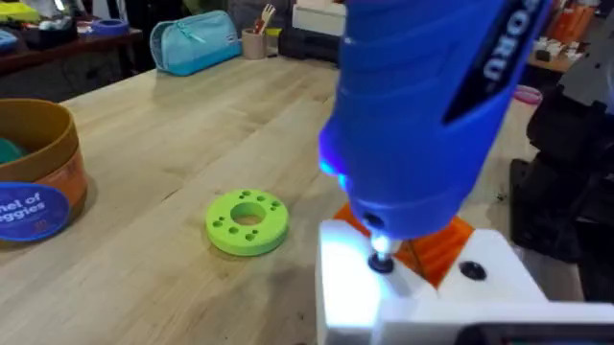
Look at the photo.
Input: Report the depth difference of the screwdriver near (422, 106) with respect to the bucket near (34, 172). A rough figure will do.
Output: Approximately -21 cm.
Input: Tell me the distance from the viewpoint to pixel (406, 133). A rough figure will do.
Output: 11 cm, roughly.
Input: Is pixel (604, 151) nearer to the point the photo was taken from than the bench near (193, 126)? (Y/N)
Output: Y
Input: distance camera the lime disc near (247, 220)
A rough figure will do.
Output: Looks like 39 cm.
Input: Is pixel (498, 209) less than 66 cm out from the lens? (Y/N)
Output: Y
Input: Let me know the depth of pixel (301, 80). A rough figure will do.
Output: Maybe 77 cm.
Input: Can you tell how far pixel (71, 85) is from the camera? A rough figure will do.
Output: It's 213 cm away.
